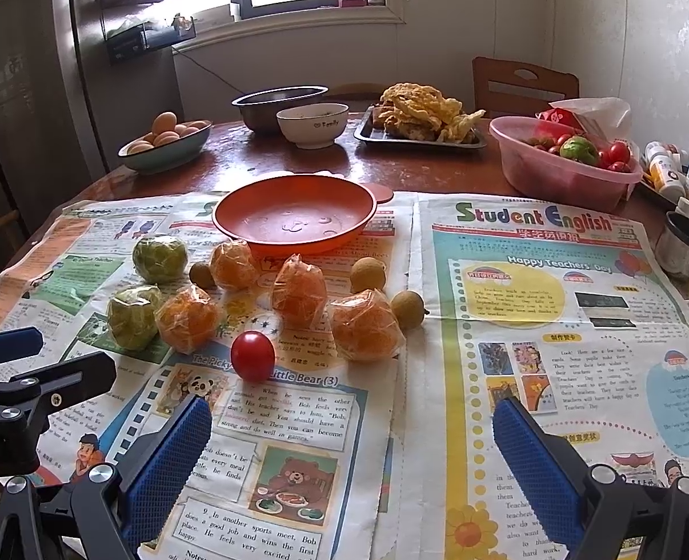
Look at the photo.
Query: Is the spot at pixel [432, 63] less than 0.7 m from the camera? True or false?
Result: False
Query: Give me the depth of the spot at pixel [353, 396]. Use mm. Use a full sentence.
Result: In this image, the depth of the spot at pixel [353, 396] is roughly 188 mm.
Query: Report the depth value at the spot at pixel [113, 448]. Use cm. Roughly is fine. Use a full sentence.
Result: Measured from the camera, the spot at pixel [113, 448] is 16 cm away.
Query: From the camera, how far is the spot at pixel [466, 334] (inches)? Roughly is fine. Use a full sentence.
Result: The spot at pixel [466, 334] appears at a camera distance of 9 in.
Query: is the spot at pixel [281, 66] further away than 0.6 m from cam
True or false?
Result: True
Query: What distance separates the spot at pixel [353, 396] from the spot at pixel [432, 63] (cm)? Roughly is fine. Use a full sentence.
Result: The actual distance between the spot at pixel [353, 396] and the spot at pixel [432, 63] is close to 137 cm.
